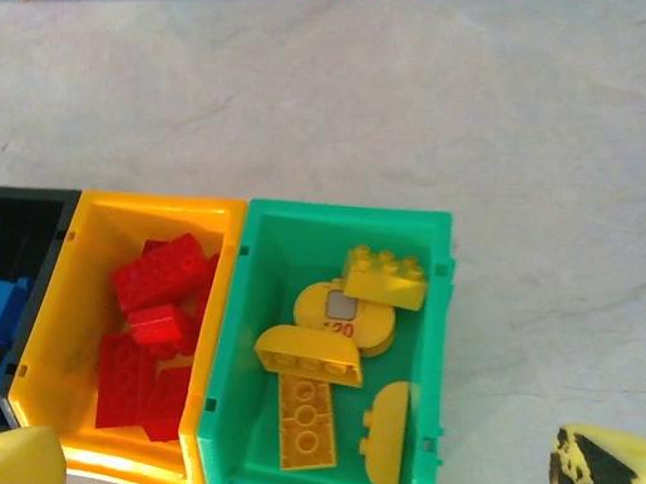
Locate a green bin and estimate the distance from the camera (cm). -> (x=231, y=378), 26.3 centimetres
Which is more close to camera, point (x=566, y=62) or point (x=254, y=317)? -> Going with point (x=254, y=317).
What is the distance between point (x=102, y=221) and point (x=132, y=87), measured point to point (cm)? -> Estimated: 19.6 centimetres.
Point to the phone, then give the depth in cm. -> I can't tell, because I don't see any phone.
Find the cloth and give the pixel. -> I'd need a view that shows the cloth, and this one doesn't.
